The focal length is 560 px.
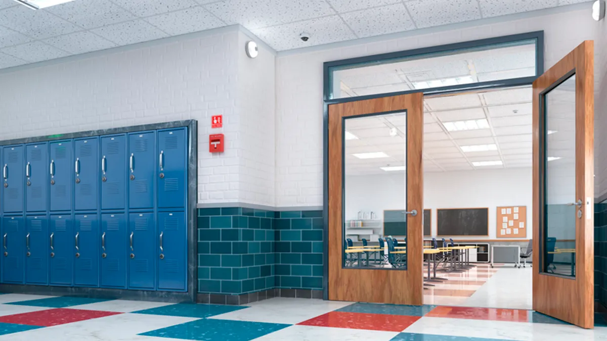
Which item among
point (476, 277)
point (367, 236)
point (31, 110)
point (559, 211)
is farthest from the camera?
point (476, 277)

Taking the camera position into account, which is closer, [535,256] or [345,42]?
[535,256]

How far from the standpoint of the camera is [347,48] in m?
6.59

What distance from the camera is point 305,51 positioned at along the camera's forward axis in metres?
6.77

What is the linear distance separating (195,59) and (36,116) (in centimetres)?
248

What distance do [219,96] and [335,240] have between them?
207 centimetres

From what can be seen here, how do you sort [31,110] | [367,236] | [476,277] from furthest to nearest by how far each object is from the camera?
[476,277]
[31,110]
[367,236]

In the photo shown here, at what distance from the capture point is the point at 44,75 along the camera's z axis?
727 centimetres

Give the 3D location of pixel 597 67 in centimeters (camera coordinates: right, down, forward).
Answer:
(283, -99, 542)

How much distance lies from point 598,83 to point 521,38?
857 millimetres

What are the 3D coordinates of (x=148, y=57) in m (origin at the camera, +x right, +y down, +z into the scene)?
(-1.82, -1.34, 6.64)

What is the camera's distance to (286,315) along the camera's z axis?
5133mm

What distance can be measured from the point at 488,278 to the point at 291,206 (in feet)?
17.6

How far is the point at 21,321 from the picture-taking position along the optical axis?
4.84 metres

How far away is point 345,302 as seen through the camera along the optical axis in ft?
20.2

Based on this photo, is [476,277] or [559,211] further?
[476,277]

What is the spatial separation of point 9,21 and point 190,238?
298 cm

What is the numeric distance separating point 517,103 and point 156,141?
6.07 m

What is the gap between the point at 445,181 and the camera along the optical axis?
694 inches

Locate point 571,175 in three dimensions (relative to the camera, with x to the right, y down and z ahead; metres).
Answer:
(2.33, 0.04, 4.88)

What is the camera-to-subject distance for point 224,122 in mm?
6137

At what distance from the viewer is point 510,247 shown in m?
16.0

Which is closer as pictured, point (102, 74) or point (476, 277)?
point (102, 74)
